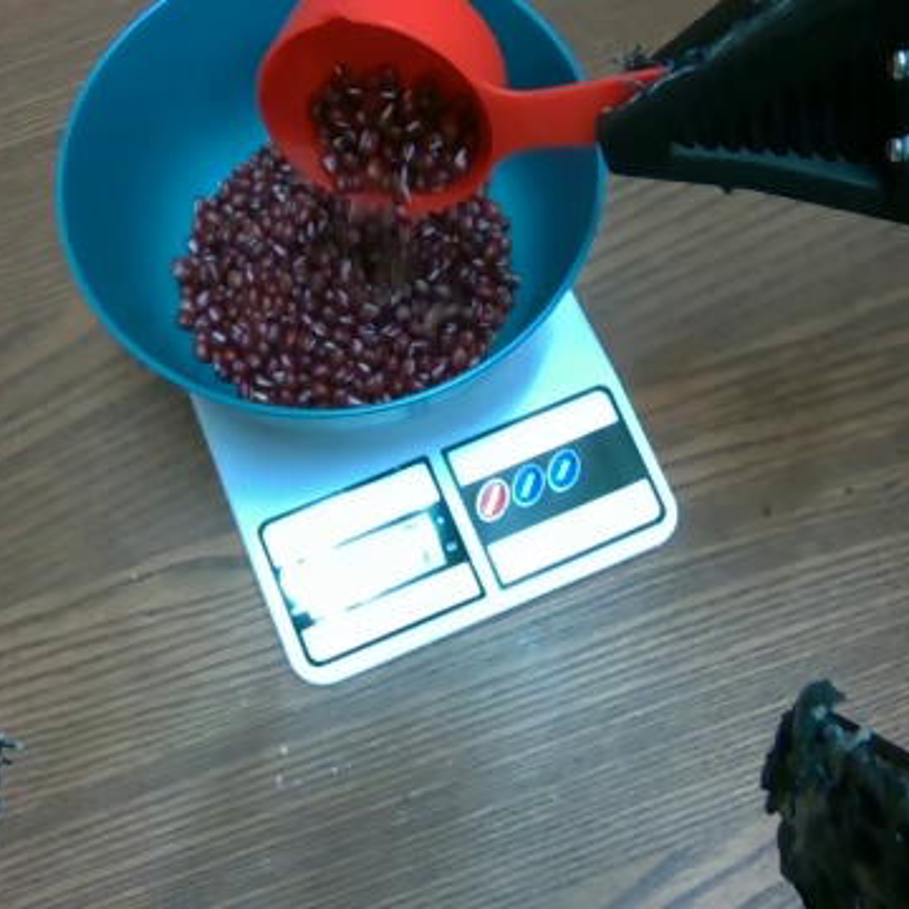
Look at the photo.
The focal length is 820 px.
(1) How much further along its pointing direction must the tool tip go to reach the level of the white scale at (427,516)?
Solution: Approx. 0.190 metres.
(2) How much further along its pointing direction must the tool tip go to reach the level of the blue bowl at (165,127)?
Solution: Approx. 0.241 metres.
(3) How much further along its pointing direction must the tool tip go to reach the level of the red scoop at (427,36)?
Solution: Approx. 0.138 metres.
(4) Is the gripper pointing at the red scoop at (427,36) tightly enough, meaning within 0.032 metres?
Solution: no
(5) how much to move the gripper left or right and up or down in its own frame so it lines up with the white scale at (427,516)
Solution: Aligning the claw with the white scale at (427,516) in the gripper frame takes 0.013 metres right and 0.079 metres down.
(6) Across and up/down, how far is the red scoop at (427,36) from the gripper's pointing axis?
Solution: The sideways and vertical offset from the gripper's axis to the red scoop at (427,36) is 0.008 metres right and 0.076 metres up.
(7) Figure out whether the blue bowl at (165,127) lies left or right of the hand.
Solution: From what I can see, left.
